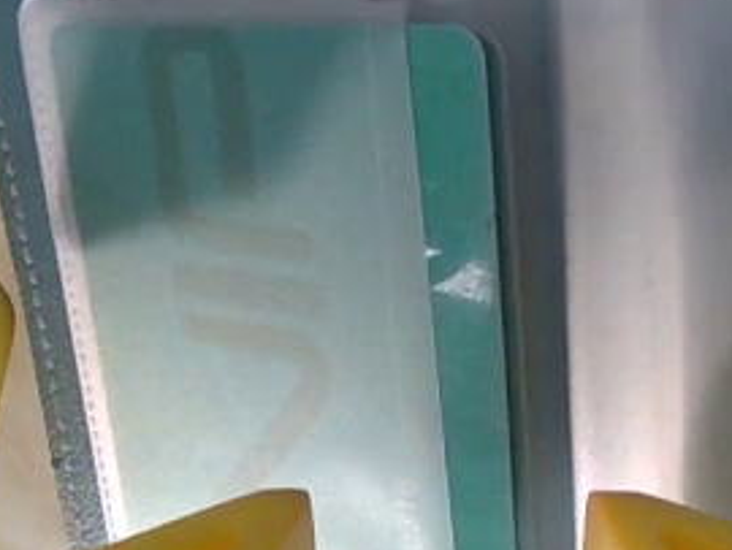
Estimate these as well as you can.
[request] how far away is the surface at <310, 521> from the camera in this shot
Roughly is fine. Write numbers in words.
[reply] ninety-two millimetres
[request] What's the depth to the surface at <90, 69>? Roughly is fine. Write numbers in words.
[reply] one hundred twenty-two millimetres
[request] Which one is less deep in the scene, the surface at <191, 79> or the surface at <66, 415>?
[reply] the surface at <191, 79>
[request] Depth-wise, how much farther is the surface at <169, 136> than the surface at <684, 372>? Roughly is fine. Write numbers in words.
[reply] twenty-five millimetres
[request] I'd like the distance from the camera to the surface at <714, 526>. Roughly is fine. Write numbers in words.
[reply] eighty-three millimetres
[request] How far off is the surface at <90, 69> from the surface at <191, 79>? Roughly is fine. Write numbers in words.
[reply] fourteen millimetres
